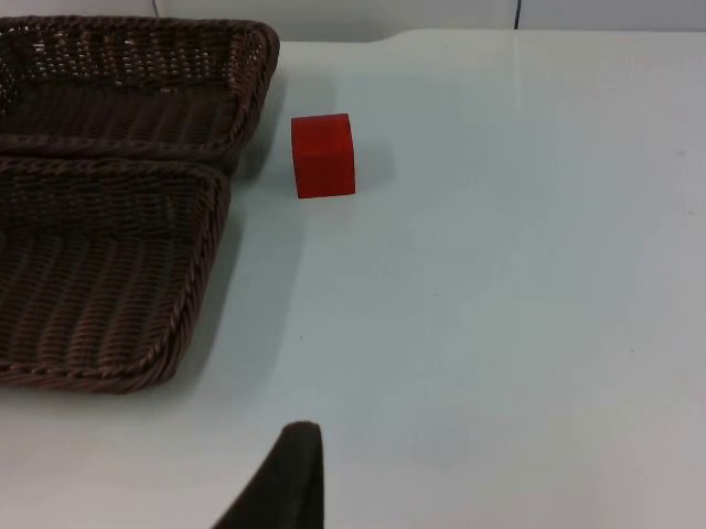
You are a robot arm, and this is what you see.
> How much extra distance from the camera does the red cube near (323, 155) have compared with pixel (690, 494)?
14.6 cm
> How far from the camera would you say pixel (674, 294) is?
49.0 cm
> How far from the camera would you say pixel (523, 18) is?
72.4 cm
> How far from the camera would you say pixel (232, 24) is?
62.8 cm
